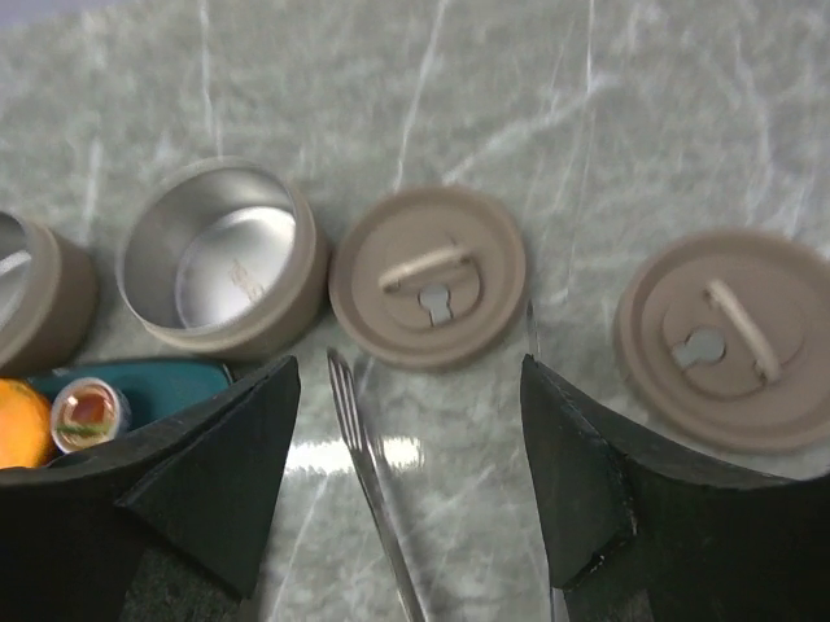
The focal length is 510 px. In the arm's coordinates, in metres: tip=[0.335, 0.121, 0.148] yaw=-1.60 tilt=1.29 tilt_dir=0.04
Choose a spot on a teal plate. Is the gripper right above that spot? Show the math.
Teal plate: at (160, 388)
Spot straight below the gripper: (471, 443)
Gap right in the image ≈ -0.180 m
Gap up in the image ≈ 0.033 m
Image right, in the arm's axes = (cos(yaw), sin(yaw)) = (cos(-1.60), sin(-1.60)) = (-0.029, -1.000)
Image up, in the arm's axes = (-sin(yaw), cos(yaw)) = (1.000, -0.029)
Move = gap right × image right + gap up × image up = -0.180 × (-0.029, -1.000) + 0.033 × (1.000, -0.029) = (0.038, 0.179) m
Target = tip + move = (0.335, 0.121) + (0.038, 0.179) = (0.373, 0.300) m
Length of the move = √(0.038² + 0.179²) = 0.183 m
Lined up (within 0.02 m)? 0.183 ≥ 0.02, so no
